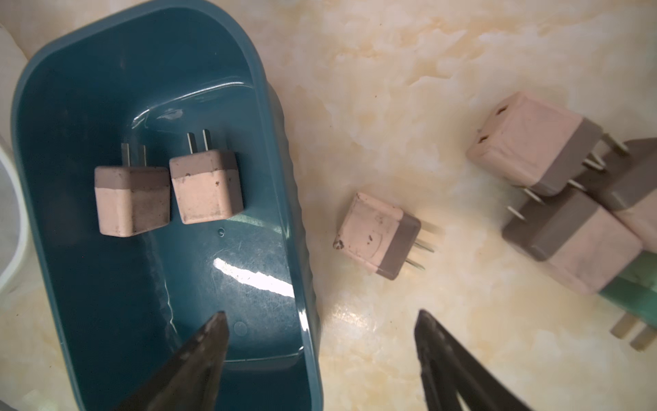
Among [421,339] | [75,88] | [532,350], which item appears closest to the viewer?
[421,339]

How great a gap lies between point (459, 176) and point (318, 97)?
137 millimetres

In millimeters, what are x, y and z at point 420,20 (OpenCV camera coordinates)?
(82, -141, 192)

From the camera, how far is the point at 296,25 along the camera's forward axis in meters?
0.20

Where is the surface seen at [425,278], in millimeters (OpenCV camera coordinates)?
(89, 62, 198)

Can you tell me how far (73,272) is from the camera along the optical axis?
174 mm

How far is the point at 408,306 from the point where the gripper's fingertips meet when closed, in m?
0.13

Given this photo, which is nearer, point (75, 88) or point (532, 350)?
point (75, 88)

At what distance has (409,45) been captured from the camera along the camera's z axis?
0.19 metres

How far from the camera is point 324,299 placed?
0.688ft

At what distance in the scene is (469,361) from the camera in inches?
2.83

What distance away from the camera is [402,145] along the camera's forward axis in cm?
19.7

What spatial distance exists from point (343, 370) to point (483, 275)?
0.14 metres

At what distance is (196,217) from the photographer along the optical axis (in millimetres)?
185

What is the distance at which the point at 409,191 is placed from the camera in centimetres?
19.8

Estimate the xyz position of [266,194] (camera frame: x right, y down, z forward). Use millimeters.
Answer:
(-50, -6, 204)

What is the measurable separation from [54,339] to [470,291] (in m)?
0.43

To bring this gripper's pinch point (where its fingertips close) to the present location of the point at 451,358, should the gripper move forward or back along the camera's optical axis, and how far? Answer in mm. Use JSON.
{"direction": "back", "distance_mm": 19}

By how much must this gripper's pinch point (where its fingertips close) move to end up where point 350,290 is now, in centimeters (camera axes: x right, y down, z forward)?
(2.4, 2.4, 11.2)

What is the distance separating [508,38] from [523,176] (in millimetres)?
117

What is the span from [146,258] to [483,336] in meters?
0.31

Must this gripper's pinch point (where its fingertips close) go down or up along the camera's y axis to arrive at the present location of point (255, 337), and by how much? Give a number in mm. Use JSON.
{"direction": "down", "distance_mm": 71}

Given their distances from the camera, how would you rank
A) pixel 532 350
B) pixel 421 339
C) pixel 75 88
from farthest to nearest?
pixel 532 350, pixel 75 88, pixel 421 339

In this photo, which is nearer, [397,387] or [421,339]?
[421,339]

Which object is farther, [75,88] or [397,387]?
[397,387]

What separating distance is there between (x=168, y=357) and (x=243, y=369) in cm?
7.9

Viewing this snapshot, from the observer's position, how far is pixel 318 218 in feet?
0.68
